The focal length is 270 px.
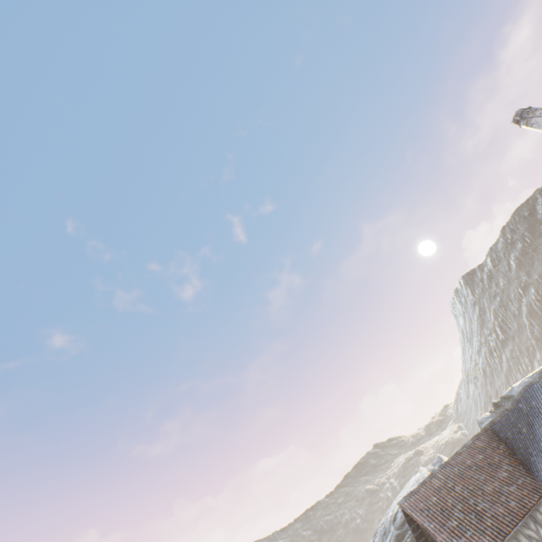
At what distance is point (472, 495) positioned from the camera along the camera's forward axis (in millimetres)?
13945

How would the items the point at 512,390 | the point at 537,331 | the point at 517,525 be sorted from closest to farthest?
the point at 517,525 < the point at 512,390 < the point at 537,331

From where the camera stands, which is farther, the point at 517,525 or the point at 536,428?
the point at 536,428

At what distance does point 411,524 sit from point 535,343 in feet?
291

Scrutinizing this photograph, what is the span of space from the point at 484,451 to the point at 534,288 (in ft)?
298

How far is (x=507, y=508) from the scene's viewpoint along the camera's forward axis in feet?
41.7

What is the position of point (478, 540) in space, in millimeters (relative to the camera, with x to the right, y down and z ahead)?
(9182, 11913, 11969)

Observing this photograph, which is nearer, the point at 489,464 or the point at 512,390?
the point at 489,464

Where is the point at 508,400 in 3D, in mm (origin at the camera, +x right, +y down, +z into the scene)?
(25530, 13880, 29125)

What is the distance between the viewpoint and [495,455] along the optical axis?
50.8ft

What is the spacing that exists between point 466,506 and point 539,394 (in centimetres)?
667

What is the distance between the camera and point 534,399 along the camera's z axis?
539 inches

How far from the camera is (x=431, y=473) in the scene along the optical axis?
1598 centimetres

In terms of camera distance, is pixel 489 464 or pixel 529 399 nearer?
pixel 529 399

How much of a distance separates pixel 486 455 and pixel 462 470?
5.89 feet

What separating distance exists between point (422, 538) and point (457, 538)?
385 cm

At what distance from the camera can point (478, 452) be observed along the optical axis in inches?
633

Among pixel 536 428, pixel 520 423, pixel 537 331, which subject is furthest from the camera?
pixel 537 331

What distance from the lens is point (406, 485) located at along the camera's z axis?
105 ft

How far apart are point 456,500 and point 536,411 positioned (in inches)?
240

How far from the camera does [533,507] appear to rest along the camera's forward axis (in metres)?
12.5

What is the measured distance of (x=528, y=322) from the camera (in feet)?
258

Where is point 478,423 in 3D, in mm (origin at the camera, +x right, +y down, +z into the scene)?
(23375, 17186, 30469)
